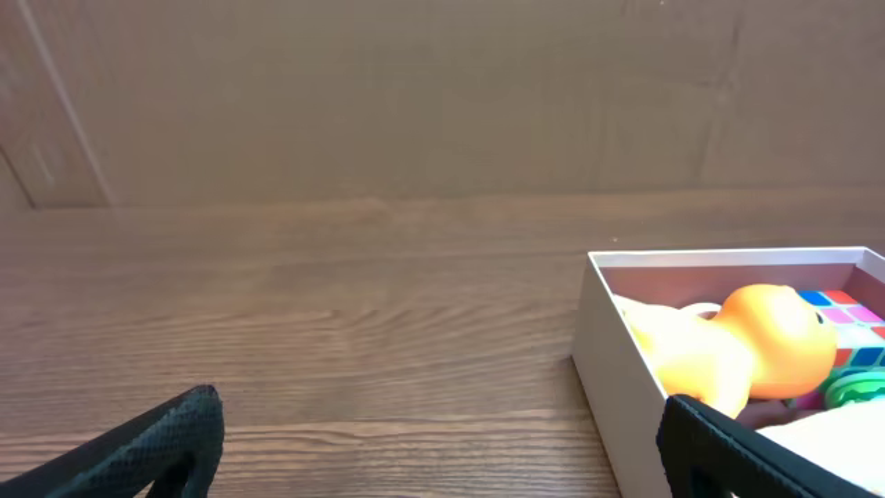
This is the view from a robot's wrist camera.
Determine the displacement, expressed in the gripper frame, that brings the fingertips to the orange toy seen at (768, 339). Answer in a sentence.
The hand-frame displacement from the fingertips to the orange toy seen at (768, 339) is 18.5 centimeters right, 8.4 centimeters down and 13.4 centimeters forward.
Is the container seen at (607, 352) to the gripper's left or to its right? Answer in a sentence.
Relative to my fingers, the container seen at (607, 352) is on my right.
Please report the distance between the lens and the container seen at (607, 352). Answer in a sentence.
Measured from the camera, the container seen at (607, 352) is 25.8 centimeters away.
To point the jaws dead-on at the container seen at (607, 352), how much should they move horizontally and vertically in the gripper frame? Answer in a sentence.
The sideways and vertical offset from the gripper's axis to the container seen at (607, 352) is 9.5 centimeters right and 9.4 centimeters down.
